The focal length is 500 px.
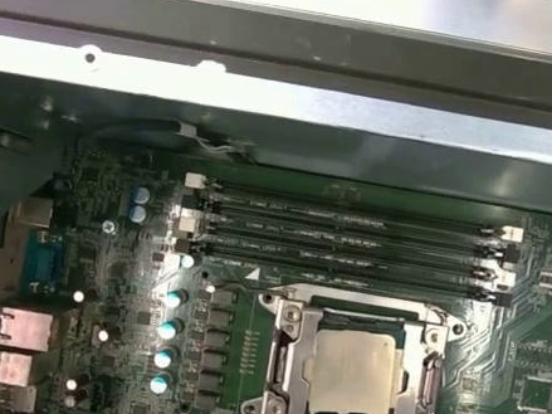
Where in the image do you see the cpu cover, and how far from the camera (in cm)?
(352, 373), 22.9 cm

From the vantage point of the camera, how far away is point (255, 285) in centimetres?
24.3

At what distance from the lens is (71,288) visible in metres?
0.247

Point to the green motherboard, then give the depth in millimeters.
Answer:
[537, 369], 233 millimeters

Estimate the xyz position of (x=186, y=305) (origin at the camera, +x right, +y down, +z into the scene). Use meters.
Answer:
(-0.043, 0.048, 0.244)

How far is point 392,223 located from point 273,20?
0.160m

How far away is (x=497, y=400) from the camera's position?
0.766 feet

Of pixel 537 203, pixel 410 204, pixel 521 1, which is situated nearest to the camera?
pixel 537 203

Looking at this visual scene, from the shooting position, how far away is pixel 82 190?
250 millimetres

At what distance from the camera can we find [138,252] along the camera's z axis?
246mm

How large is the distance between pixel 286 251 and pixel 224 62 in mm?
154

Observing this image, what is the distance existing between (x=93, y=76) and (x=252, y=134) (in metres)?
0.107

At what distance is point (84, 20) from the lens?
0.098m

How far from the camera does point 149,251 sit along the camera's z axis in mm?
246

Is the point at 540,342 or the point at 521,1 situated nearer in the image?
the point at 540,342

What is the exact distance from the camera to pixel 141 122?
0.191 metres

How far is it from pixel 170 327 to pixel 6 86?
0.125 metres

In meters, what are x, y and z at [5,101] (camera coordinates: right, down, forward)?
(-0.084, -0.033, 0.163)

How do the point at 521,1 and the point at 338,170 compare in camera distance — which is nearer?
the point at 338,170
